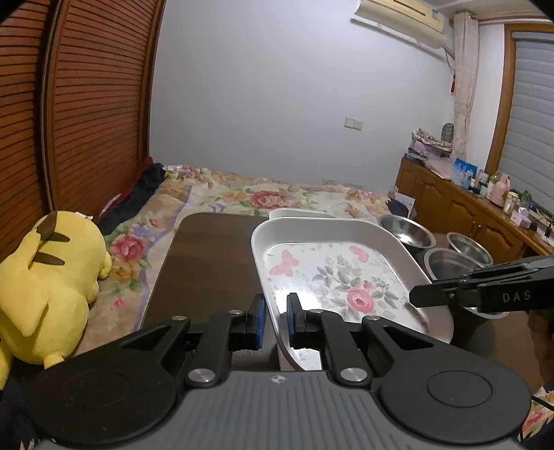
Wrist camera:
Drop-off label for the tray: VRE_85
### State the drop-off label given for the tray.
The drop-off label for the tray is VRE_85.

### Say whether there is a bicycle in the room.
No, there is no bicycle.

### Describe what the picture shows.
A black gripper is over a dark table with a white floral tray and metal bowls, in a room with a yellow plush toy, a floral-patterned covering and a wooden cabinet along the right.

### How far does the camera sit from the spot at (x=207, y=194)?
1.22 metres

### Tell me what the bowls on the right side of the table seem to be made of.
They seem to be made of shiny metal, probably stainless steel.

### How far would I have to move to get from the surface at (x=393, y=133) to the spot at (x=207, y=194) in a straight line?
1.85 metres

